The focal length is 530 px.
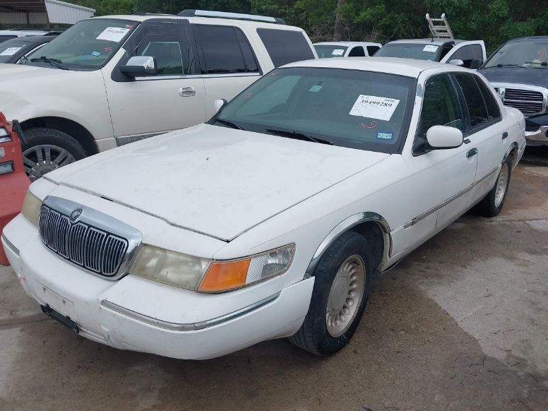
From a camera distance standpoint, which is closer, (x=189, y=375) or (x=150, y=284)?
(x=150, y=284)

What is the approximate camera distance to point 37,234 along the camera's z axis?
3043 mm

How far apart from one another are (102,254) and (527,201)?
535 centimetres

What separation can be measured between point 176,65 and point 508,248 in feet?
12.7

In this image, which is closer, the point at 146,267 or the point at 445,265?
the point at 146,267

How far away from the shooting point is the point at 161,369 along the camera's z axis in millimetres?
3016

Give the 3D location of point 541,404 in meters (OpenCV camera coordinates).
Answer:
(1.42, 1.06, 2.81)

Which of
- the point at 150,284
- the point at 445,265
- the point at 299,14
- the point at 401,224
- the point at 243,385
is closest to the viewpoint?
the point at 150,284

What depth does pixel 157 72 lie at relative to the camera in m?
5.64

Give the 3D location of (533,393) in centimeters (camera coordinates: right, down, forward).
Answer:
(142, 103, 289)

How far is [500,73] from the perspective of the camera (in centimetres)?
865

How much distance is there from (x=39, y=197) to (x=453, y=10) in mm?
16284

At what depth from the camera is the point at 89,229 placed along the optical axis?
2.66 metres

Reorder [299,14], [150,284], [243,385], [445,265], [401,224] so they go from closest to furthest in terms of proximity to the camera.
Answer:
[150,284]
[243,385]
[401,224]
[445,265]
[299,14]

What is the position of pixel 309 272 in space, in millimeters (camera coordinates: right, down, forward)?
(181, 338, 2695)

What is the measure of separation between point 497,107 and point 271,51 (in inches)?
110

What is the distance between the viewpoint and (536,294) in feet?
13.1

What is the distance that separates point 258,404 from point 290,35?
5276mm

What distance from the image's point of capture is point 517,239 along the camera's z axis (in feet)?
16.7

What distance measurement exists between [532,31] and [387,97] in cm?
1377

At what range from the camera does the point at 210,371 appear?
3.00m

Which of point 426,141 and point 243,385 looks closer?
point 243,385

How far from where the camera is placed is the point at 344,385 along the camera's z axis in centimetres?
291
